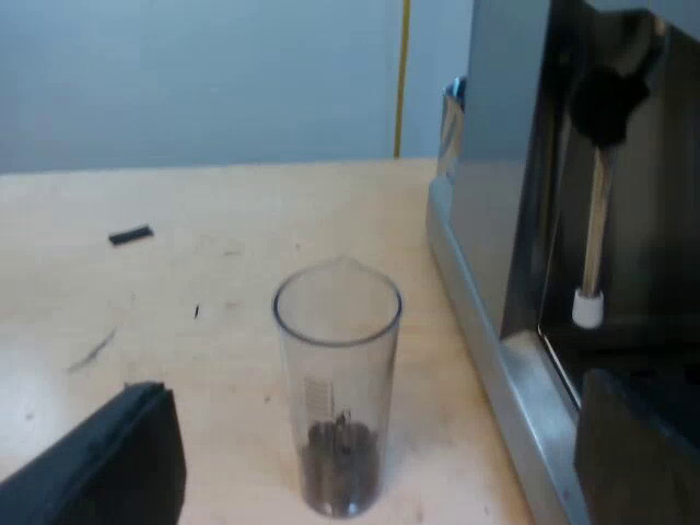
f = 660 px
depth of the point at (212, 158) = 106.2 cm.
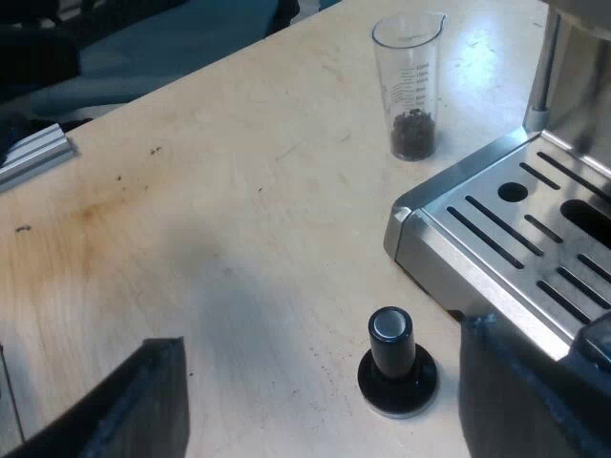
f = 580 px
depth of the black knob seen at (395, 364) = 34.0 cm.
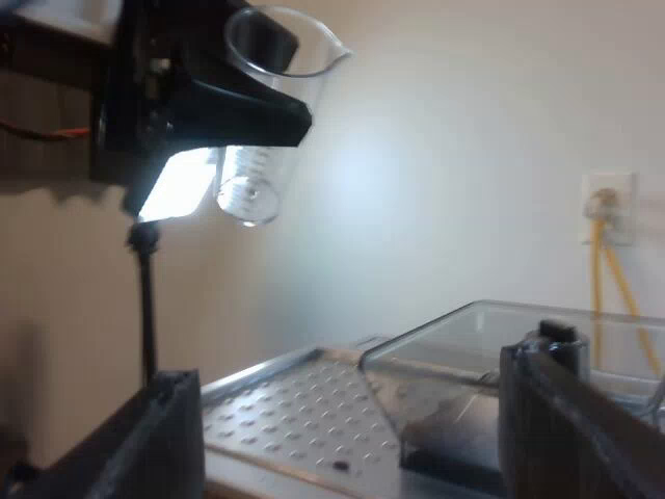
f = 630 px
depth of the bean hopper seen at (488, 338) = 43.3 cm.
